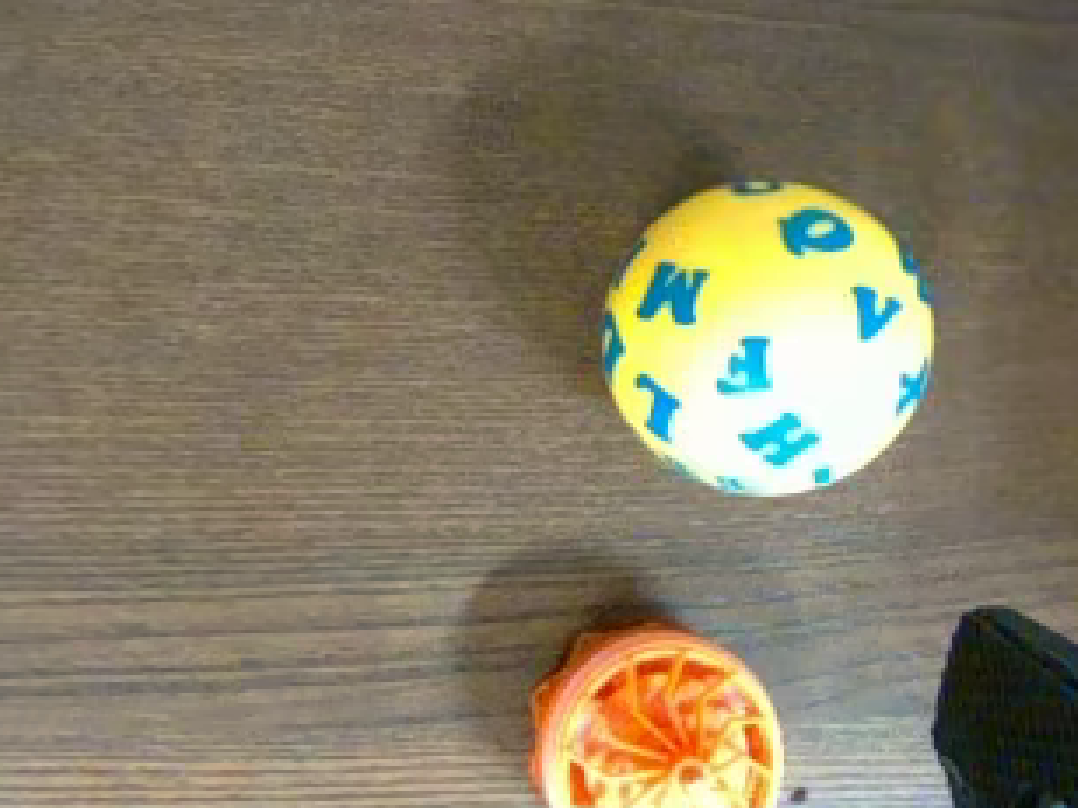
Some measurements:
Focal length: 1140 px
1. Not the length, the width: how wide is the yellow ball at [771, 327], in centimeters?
6.3
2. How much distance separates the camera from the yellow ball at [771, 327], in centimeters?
21.1
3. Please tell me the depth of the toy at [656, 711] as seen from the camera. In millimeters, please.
238
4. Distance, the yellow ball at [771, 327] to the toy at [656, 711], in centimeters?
8.8
